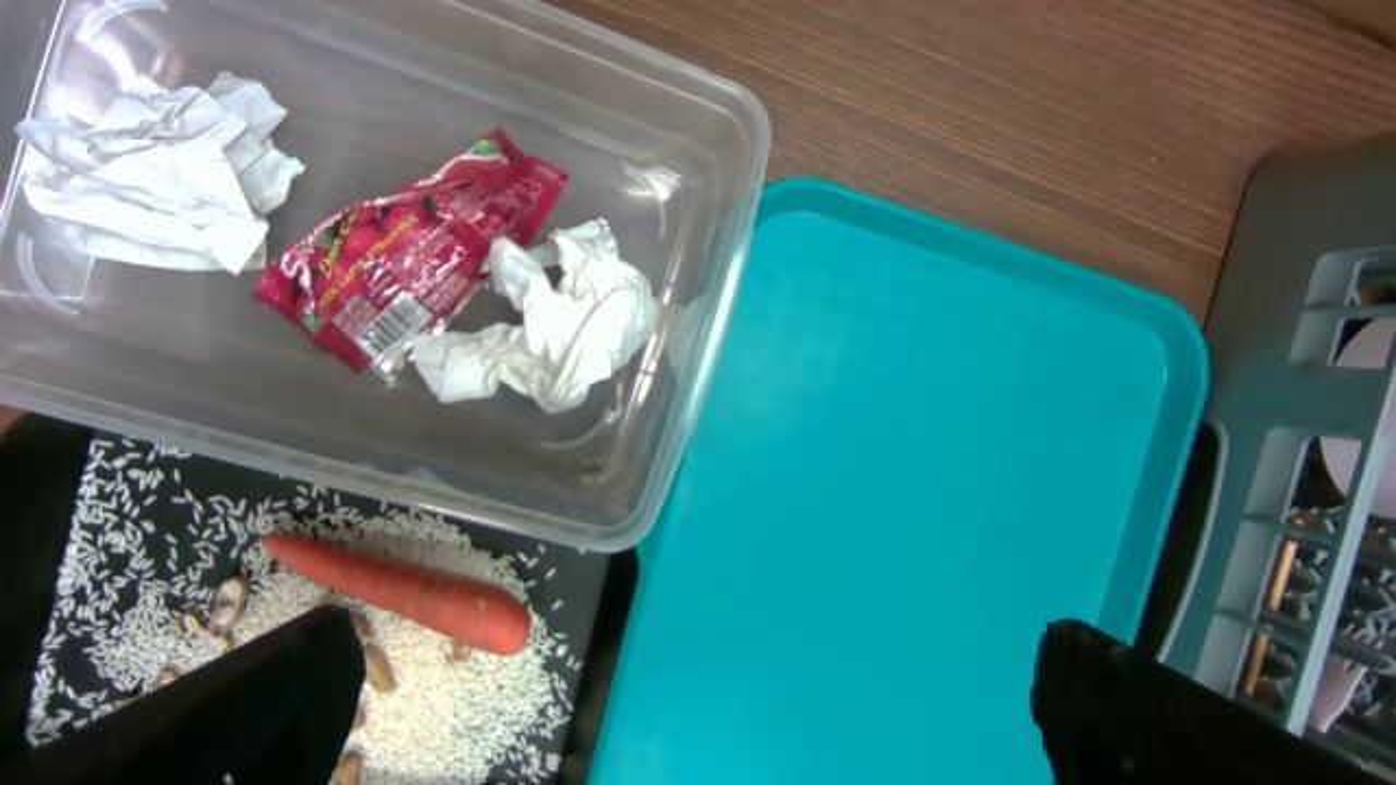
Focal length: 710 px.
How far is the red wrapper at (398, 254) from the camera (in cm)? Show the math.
Actual size ~ 12.2 cm
Edges: (314, 335), (513, 146)
Size in pixels = sqrt((513 - 314)**2 + (335 - 146)**2) = 274 px
Depth = focal length * actual size / size in pixels = 710 * 12.2 / 274 = 31.6 cm
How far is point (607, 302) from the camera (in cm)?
32.1
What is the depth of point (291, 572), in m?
0.340
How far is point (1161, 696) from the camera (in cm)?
7.1
